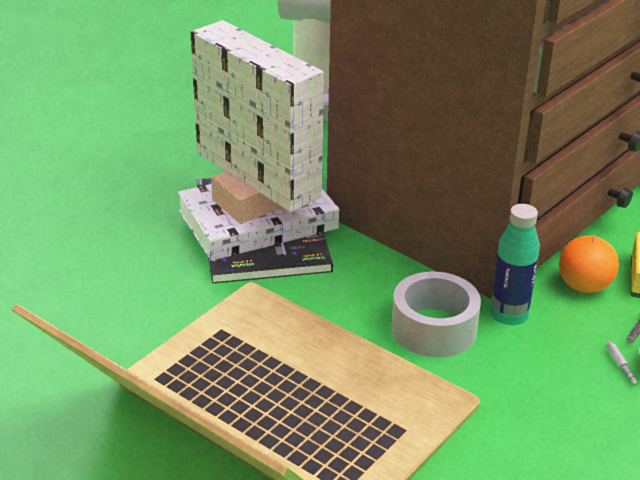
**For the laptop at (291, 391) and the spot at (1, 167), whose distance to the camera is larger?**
spot at (1, 167)

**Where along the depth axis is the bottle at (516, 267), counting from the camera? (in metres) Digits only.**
1.30

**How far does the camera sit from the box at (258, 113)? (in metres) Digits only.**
1.36

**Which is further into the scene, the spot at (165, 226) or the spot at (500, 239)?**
spot at (165, 226)

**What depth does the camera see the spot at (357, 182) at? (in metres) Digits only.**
1.46

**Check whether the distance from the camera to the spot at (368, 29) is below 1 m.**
Nope

